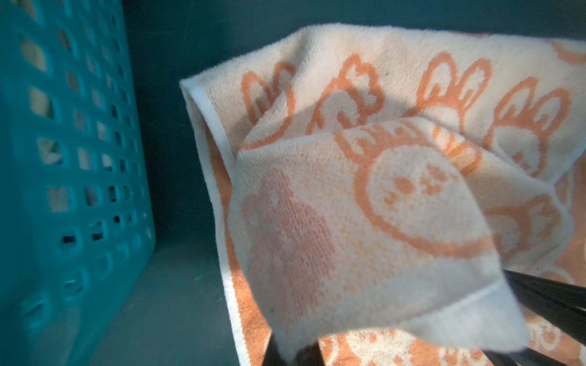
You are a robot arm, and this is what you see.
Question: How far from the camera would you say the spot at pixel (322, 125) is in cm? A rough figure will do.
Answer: about 11 cm

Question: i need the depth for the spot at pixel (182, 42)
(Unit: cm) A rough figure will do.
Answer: about 12 cm

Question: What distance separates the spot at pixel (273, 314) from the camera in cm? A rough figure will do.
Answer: about 8 cm

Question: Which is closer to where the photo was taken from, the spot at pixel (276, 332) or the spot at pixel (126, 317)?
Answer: the spot at pixel (276, 332)

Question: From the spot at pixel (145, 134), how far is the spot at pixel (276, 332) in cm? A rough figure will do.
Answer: about 12 cm

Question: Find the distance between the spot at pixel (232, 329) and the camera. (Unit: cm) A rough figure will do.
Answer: about 12 cm

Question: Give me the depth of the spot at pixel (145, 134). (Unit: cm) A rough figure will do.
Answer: about 12 cm

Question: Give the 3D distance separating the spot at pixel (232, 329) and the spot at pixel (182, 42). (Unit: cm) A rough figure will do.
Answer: about 16 cm

